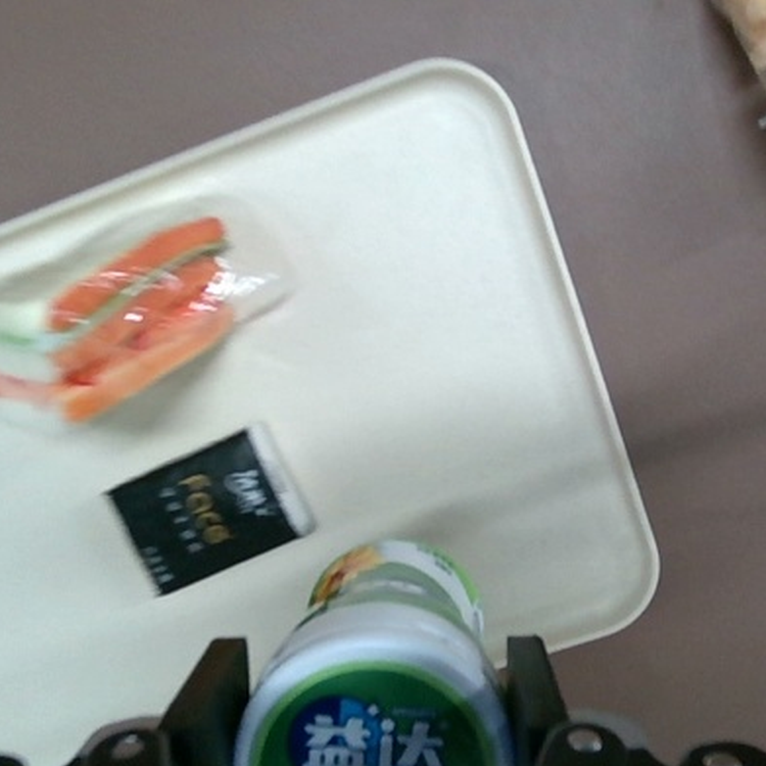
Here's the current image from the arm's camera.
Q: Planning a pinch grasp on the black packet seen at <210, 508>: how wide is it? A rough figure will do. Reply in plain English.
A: The black packet seen at <210, 508> is roughly 7 centimeters across.
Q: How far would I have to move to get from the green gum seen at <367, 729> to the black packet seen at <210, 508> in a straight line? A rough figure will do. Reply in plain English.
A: The real-world distance between the green gum seen at <367, 729> and the black packet seen at <210, 508> is approximately 21 centimeters.
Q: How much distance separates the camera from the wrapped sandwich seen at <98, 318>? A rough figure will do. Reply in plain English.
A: The wrapped sandwich seen at <98, 318> lies at roughly 26 centimeters from the camera.
